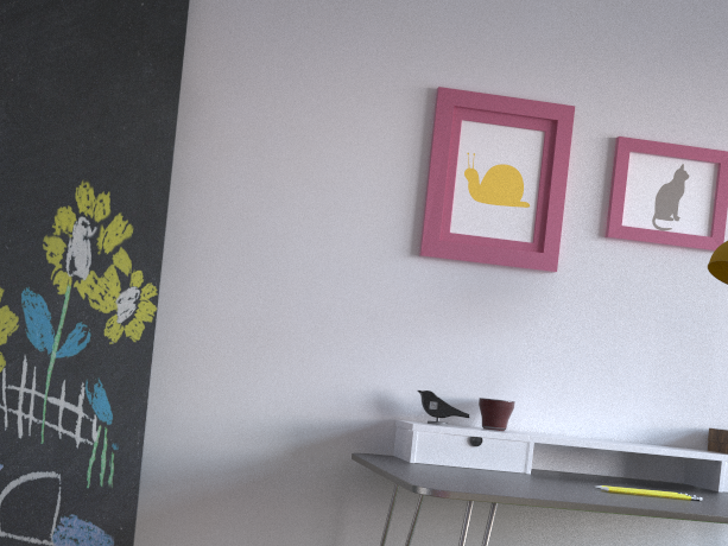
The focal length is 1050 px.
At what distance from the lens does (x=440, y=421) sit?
106 inches

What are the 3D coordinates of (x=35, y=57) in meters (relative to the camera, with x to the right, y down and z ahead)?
(-0.80, -0.52, 2.60)

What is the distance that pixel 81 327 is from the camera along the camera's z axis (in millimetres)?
2500

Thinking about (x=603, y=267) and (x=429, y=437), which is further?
(x=603, y=267)

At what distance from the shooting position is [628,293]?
2.89 m

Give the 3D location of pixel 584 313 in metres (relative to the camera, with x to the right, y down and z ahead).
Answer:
(0.59, 0.11, 2.87)

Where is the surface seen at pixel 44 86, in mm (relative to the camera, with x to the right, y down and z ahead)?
(-777, -452, 2589)

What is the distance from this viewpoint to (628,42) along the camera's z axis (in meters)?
2.95

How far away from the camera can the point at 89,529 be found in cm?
242

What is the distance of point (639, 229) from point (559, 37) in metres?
0.55

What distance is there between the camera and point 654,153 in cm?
292

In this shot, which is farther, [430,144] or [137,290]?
[430,144]

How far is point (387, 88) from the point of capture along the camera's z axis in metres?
2.82

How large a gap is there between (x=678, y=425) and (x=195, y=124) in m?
1.52

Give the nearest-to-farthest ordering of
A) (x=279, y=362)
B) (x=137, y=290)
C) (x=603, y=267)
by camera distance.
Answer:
1. (x=137, y=290)
2. (x=279, y=362)
3. (x=603, y=267)

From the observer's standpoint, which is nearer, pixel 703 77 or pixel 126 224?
pixel 126 224

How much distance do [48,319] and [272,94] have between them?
0.82 meters

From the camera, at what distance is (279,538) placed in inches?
105

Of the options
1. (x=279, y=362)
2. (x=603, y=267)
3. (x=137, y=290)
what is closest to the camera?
(x=137, y=290)

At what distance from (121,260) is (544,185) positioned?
1.13 meters

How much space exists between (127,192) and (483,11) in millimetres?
1057

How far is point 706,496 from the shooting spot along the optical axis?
2.48m

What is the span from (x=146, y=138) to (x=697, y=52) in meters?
1.50
